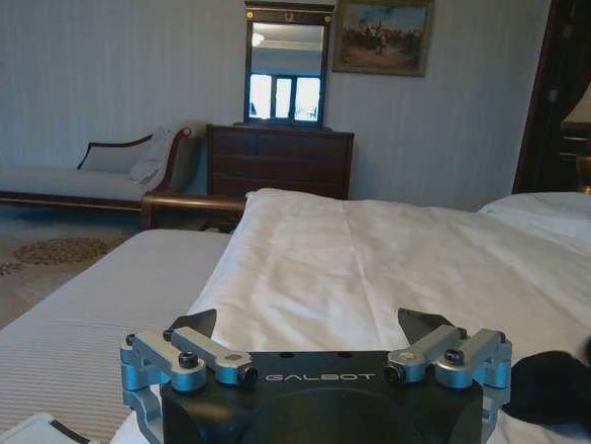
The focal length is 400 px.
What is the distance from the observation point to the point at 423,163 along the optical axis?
11.853ft

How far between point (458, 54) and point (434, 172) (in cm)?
100.7

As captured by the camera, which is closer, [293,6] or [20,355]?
[20,355]

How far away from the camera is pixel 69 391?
2.191ft

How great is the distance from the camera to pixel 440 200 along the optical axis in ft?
12.11

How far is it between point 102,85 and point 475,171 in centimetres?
340.3

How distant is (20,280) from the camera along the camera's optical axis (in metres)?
2.09

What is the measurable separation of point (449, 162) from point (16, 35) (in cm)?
392.8

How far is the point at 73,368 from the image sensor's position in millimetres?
731

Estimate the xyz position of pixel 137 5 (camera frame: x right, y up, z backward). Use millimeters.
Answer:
(-1323, 1817, -3318)

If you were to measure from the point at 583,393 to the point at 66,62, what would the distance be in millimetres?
4088

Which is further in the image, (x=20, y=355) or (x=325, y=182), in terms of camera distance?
(x=325, y=182)

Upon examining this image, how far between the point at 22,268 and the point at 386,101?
9.765 ft

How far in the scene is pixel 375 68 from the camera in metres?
3.43

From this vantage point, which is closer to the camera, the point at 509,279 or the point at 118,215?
the point at 509,279

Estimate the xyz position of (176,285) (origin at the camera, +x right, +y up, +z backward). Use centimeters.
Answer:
(-34.0, -18.2, -113.0)

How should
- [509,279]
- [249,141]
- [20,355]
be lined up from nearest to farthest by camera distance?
[20,355] → [509,279] → [249,141]

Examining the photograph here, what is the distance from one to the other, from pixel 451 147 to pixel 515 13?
1.17 metres

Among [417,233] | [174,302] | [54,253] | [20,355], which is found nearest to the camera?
[20,355]

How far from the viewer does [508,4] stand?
10.874 feet

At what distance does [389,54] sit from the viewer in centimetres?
340.0

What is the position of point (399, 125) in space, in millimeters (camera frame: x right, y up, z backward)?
(916, 845, -3540)

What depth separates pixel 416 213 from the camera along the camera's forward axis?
1.49m
